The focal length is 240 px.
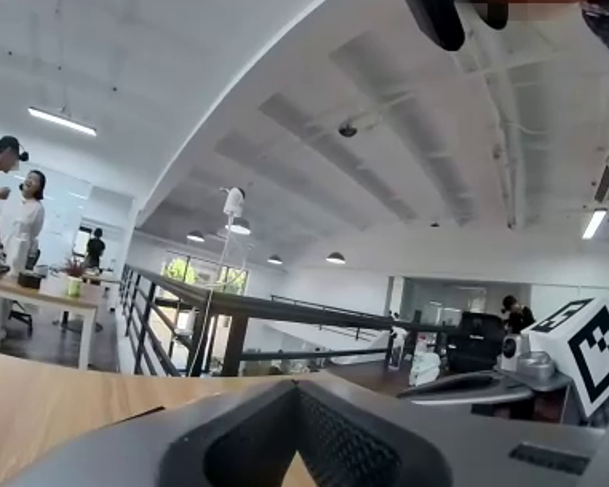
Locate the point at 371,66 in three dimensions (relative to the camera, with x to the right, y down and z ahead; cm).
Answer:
(74.4, -198.0, 234.1)

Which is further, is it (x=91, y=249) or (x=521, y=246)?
(x=521, y=246)

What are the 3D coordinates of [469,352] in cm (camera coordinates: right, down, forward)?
(119.6, 76.3, 144.7)

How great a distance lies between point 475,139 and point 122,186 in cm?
620.5

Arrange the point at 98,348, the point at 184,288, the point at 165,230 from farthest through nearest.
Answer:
the point at 165,230
the point at 98,348
the point at 184,288

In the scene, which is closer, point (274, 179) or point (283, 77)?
point (283, 77)

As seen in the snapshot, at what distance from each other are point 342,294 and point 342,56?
15.941 feet

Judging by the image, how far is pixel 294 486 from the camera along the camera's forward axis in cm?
26.8

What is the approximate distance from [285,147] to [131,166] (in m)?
3.311

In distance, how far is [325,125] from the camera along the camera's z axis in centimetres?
357.9

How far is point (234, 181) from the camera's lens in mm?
5242

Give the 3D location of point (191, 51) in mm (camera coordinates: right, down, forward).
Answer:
(-1373, -2410, 2421)

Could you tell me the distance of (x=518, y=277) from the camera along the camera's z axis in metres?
4.118

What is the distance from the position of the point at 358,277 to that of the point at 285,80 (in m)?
5.144

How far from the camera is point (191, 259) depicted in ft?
19.308

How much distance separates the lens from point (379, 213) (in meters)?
5.824

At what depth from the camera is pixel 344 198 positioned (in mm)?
5516

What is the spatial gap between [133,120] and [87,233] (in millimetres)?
2371

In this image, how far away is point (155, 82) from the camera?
2.921 metres

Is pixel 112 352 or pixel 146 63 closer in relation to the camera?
pixel 112 352

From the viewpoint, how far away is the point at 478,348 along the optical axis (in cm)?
141.3

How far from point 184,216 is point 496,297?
26.940ft

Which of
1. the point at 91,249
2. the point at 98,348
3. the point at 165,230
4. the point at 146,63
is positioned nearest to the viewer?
the point at 98,348
